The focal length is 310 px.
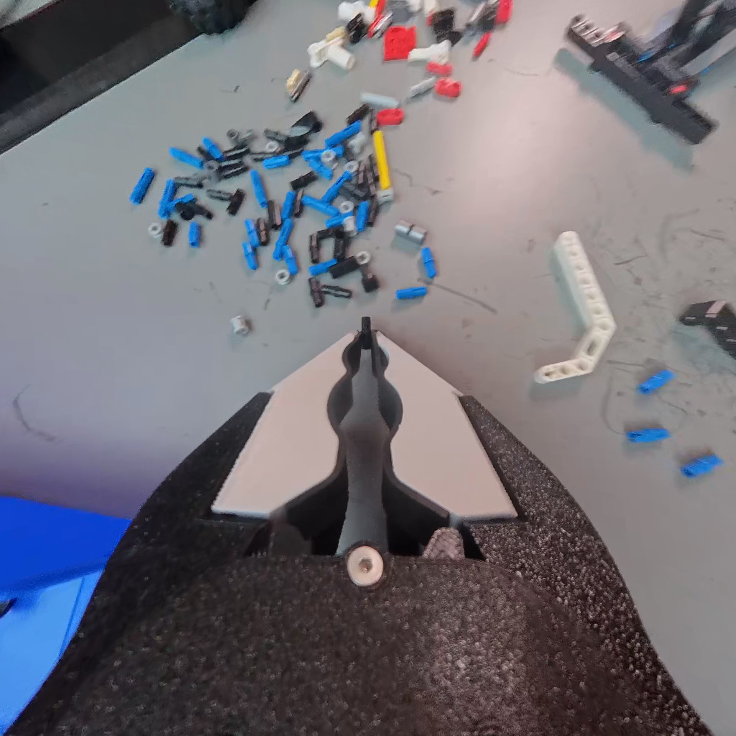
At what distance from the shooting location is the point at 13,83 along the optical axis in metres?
0.225

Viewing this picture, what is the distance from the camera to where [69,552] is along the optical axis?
9.6cm

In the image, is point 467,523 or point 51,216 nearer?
point 467,523

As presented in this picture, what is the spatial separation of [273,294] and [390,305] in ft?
0.213

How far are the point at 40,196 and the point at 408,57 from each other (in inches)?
9.98

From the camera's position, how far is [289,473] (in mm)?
72

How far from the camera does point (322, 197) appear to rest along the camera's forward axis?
0.176 metres

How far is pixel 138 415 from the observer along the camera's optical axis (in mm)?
163

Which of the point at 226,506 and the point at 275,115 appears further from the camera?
the point at 275,115

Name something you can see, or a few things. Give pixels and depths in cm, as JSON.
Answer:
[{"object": "black connector", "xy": [713, 322], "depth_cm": 13.8}, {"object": "white bent beam", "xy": [581, 310], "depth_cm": 15.4}, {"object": "small black pin", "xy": [365, 324], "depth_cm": 15.4}]

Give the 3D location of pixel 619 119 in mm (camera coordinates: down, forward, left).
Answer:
(-142, 176, -144)

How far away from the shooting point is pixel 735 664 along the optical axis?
120 mm

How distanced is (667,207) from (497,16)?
0.160 m

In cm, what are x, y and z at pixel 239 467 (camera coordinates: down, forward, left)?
(2.4, 7.3, 3.1)

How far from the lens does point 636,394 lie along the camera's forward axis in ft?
0.475

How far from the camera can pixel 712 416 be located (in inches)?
5.50

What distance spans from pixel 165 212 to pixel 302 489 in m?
0.198

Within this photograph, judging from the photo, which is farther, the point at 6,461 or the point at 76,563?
the point at 6,461
